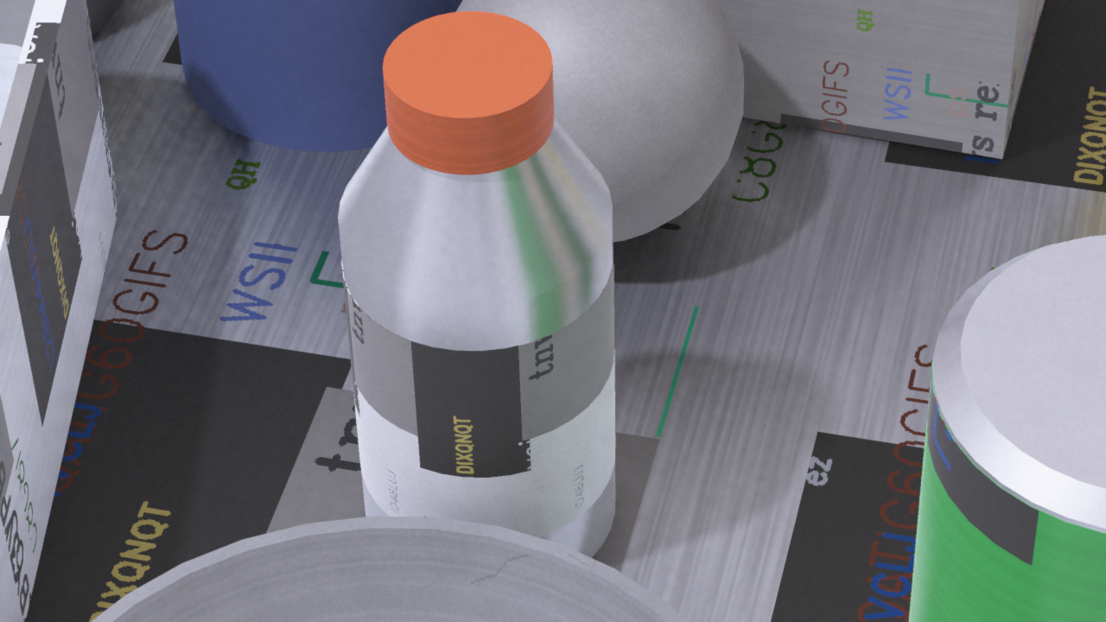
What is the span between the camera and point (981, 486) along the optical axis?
465mm

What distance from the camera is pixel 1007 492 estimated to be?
0.46 meters

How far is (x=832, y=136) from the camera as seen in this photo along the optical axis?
700mm

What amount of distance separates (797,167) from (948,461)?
22.8cm

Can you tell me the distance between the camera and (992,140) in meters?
0.69

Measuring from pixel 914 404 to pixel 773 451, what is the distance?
0.107 feet

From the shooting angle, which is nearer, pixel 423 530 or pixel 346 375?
pixel 423 530

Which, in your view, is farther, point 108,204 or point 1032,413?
point 108,204

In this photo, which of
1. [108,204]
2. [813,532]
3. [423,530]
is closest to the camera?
[423,530]

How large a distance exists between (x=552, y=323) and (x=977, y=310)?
0.10m

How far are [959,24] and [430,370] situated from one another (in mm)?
173

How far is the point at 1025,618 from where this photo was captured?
1.554 ft

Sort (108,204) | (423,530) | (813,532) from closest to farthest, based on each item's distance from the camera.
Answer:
(423,530) → (813,532) → (108,204)

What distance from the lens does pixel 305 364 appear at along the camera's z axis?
65.0 centimetres

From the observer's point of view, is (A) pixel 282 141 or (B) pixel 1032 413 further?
(A) pixel 282 141

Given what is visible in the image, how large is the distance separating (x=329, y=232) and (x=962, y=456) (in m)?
0.24

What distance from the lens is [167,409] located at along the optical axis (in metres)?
0.64

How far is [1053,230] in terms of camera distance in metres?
0.68

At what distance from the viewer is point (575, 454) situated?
1.914 feet

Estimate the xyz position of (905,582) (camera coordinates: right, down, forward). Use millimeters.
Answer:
(69, 53, 602)

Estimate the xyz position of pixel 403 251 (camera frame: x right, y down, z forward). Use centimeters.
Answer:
(-2.7, -1.1, 54.8)

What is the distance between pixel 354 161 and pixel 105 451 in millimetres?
102

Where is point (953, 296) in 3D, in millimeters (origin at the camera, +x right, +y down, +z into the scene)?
(86, -3, 661)
